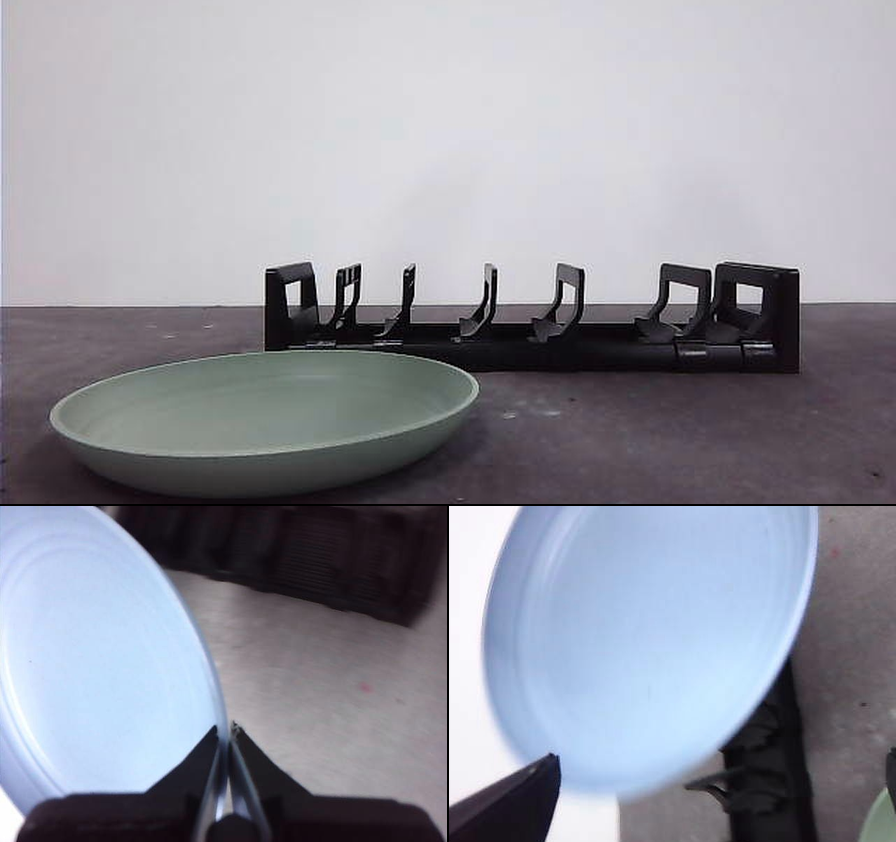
Looking down the gripper's axis, how far ahead of the tips is the black plate rack @ (770, 840)?
(A) 27.0 cm
(B) 13.0 cm
(C) 6.3 cm
(D) 3.0 cm
A
Left or right: where is the black plate rack @ (770, 840) relative to the jaws?
(A) right
(B) left
A
